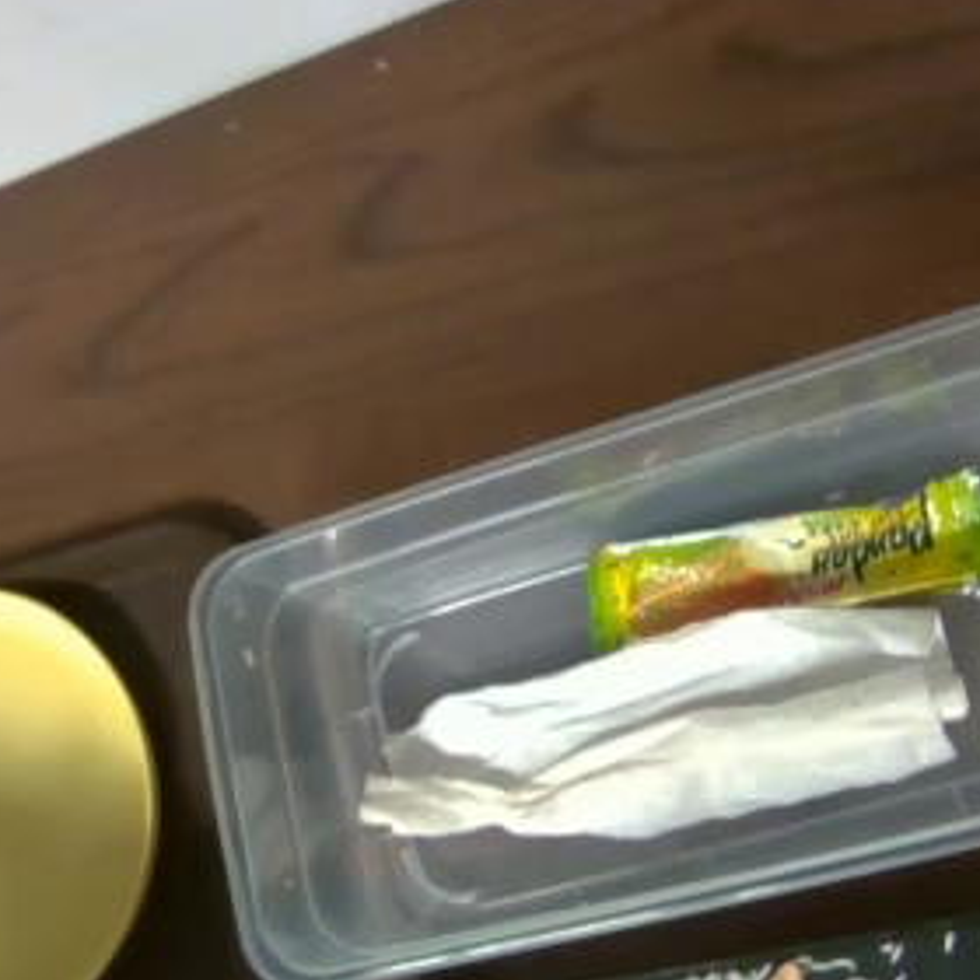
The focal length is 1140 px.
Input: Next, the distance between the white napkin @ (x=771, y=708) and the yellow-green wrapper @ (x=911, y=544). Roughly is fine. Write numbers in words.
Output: seventy millimetres
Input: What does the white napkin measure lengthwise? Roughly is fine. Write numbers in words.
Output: one hundred ninety-four millimetres
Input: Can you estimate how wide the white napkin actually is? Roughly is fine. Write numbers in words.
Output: sixty-two millimetres
